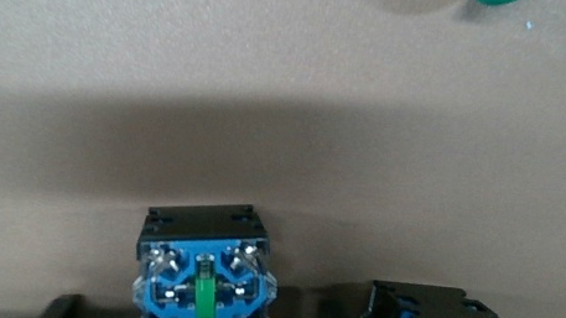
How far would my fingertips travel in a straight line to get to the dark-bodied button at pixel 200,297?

48 millimeters

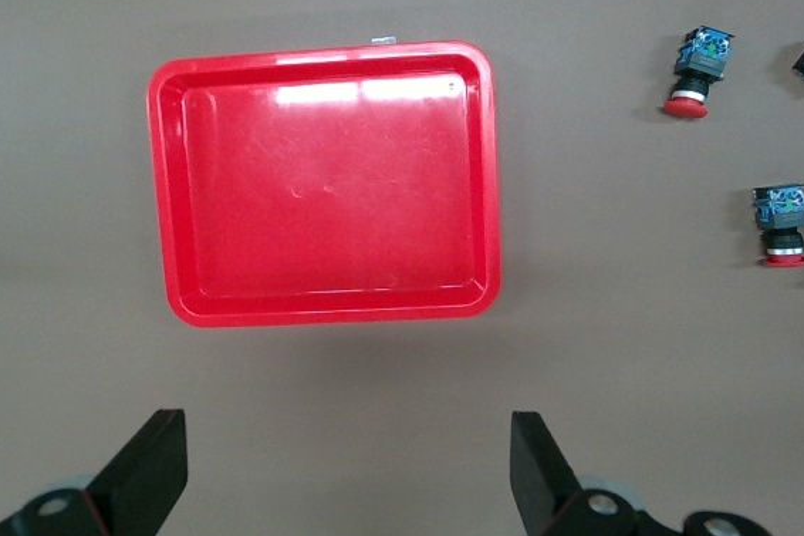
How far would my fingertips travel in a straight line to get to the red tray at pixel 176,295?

449 millimeters

